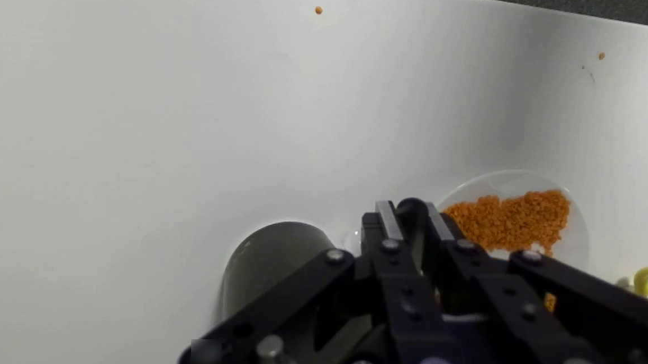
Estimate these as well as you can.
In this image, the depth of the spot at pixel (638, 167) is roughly 13.4 inches.
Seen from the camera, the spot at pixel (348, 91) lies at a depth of 10.2 inches.
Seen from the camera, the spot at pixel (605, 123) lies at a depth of 12.6 inches.
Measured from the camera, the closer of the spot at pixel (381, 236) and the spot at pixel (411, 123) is the spot at pixel (381, 236).
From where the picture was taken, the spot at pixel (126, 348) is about 10.1 inches away.
